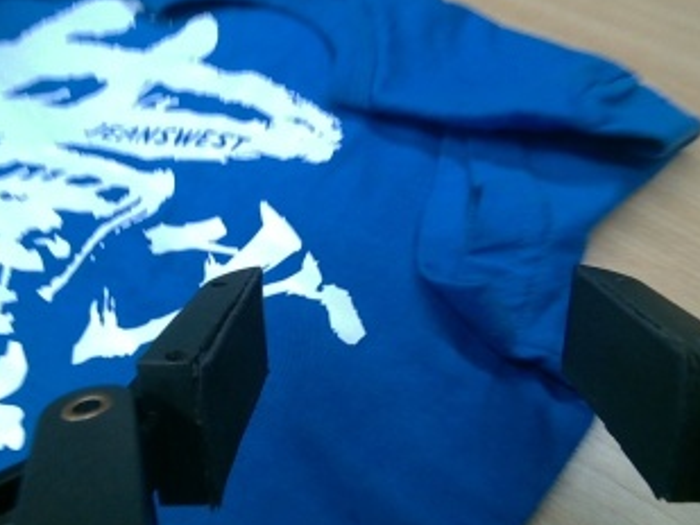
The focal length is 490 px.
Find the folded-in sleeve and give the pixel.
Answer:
(501, 254)

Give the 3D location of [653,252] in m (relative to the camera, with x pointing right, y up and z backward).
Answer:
(0.096, 0.003, -0.151)

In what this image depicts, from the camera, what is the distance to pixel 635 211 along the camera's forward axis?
0.159 metres

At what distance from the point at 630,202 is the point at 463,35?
100 mm

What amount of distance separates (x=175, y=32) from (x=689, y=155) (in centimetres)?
21.3

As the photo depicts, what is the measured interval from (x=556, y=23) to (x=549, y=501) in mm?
194

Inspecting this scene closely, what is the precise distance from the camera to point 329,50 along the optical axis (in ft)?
0.692

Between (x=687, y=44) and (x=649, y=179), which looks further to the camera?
(x=687, y=44)

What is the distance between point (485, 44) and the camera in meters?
0.203

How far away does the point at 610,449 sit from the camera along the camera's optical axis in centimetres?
11.9

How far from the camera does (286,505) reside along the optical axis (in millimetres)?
119

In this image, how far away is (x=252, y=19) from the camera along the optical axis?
8.74 inches

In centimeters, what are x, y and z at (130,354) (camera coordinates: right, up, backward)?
(-6.0, -2.5, -13.8)

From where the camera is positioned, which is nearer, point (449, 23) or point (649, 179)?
point (649, 179)

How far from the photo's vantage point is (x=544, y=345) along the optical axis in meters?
0.132

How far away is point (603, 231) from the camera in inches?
6.15

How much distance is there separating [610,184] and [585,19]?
96 millimetres
